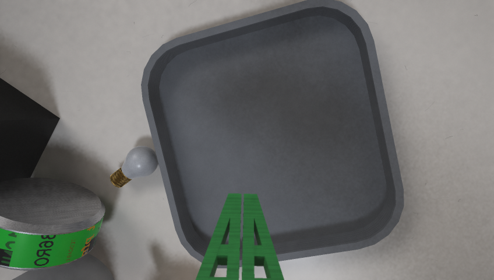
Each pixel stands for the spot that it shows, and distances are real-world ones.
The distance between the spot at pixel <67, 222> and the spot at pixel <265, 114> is 0.165 meters.
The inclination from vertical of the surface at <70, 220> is 0°.
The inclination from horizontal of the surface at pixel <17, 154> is 90°.
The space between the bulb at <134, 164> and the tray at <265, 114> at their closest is 0.006 meters.
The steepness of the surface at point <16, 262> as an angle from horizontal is 26°.
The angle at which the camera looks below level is 80°.
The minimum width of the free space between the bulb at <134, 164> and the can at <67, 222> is 0.020 meters.
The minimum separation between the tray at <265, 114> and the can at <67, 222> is 0.055 meters.
